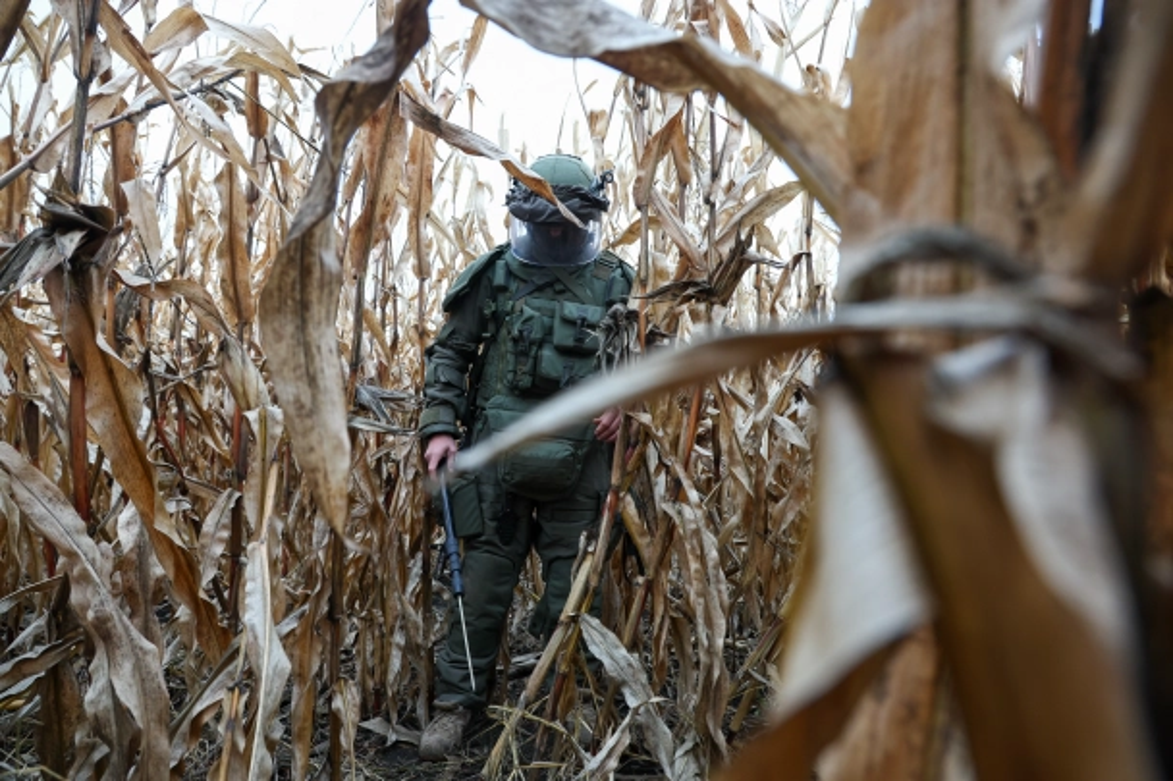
**Question:** Report the point-to-point distance between the chest protector at pixel (543, 365) and the camouflage sleeve at pixel (452, 361). [metres] Tell me briefly.
**Answer:** Best guess: 0.29 metres.

**Question:** What's the range from the camera to the chest protector at pixel (543, 365), in metres? Tell me briefly.
**Answer:** 3.54 metres.

**Question:** Which is further into the scene, the protective helmet or the spot at (967, 618)? Tell me briefly.
**Answer:** I'd go with the protective helmet.

